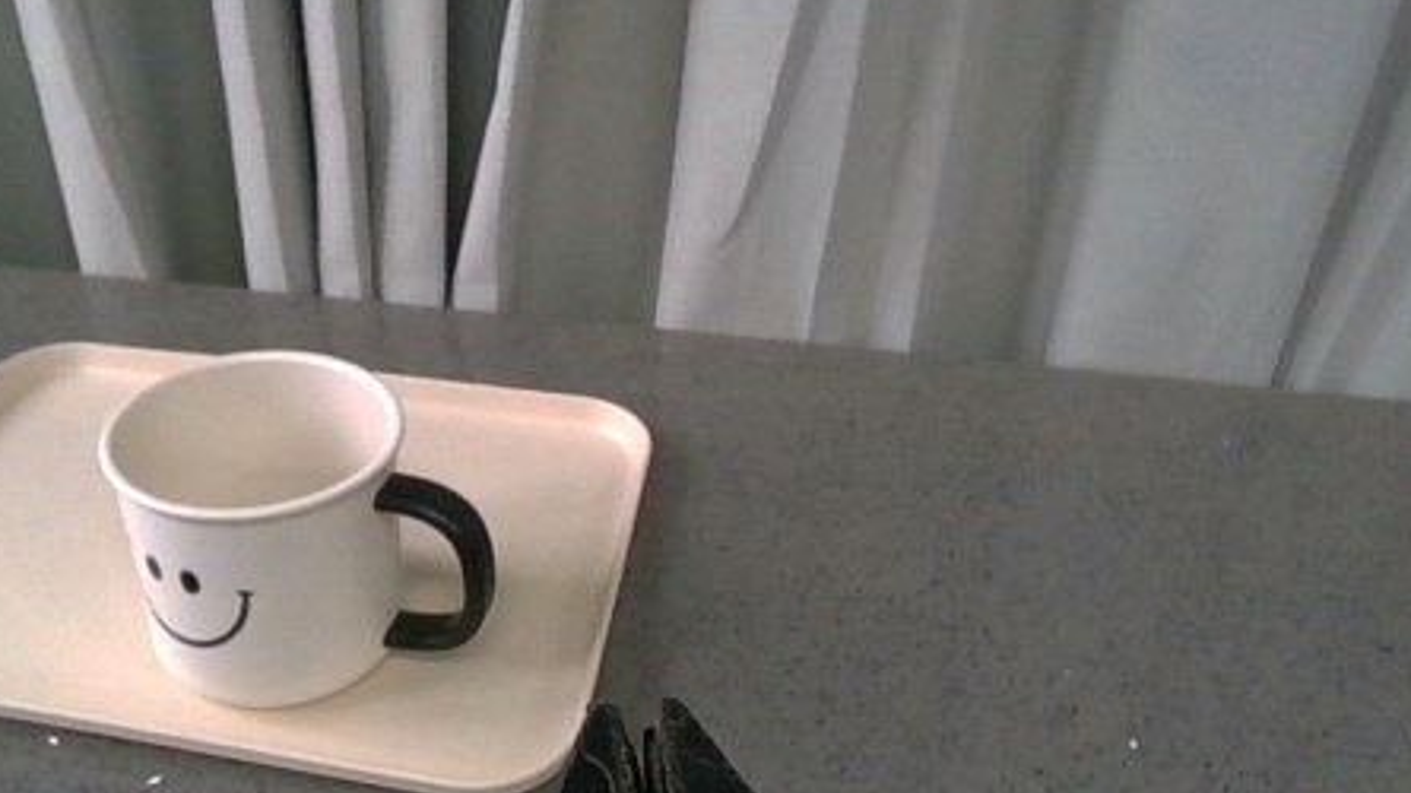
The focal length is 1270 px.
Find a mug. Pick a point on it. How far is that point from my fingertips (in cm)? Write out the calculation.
Where the fingertips would meet: at (635, 739), depth ~ 10.0 cm
Mug: at (252, 464), depth ~ 44.4 cm
Forward = object depth - fingertip depth = 44.4 - 10.0 = 34.4 cm
Right of the fingertips ~ -10.8 cm
Down from the fingertips ~ -1.9 cm
Straight-line distance = sqrt(forward**2 + right**2 + down**2) = sqrt(34.4**2 + (-10.8)**2 + (-1.9)**2) = 36.1 cm
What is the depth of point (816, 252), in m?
0.589
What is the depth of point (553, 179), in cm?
61.9
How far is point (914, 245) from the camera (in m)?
0.585
